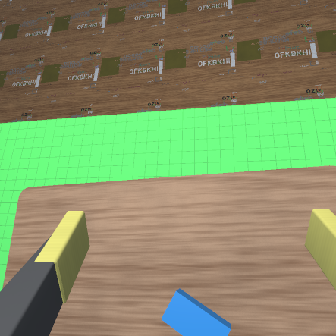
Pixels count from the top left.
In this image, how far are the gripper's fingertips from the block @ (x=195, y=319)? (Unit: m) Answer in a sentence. The gap from the gripper tips to the block @ (x=195, y=319) is around 0.116 m.
